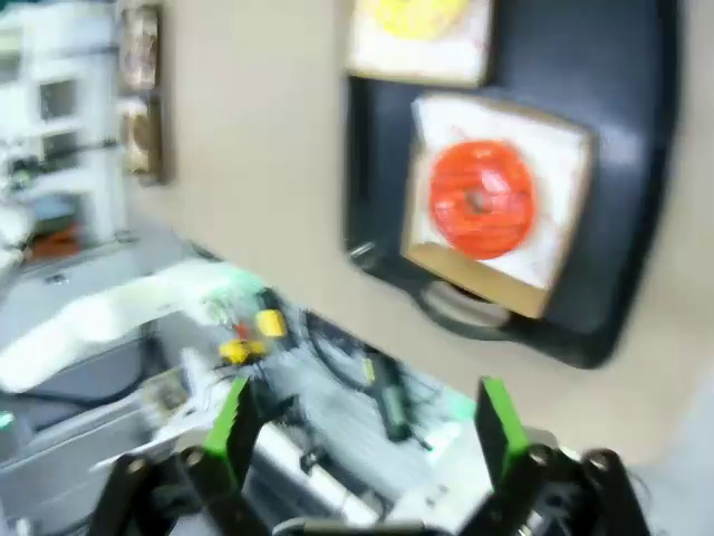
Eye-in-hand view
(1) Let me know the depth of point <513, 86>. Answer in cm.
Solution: approx. 27.2 cm
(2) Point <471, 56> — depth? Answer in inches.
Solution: approx. 10.6 in
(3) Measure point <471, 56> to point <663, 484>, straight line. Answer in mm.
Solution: approx. 415 mm
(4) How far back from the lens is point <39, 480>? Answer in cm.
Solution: approx. 291.7 cm
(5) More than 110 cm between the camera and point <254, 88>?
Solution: no
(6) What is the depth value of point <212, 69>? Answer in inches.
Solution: approx. 20.5 in
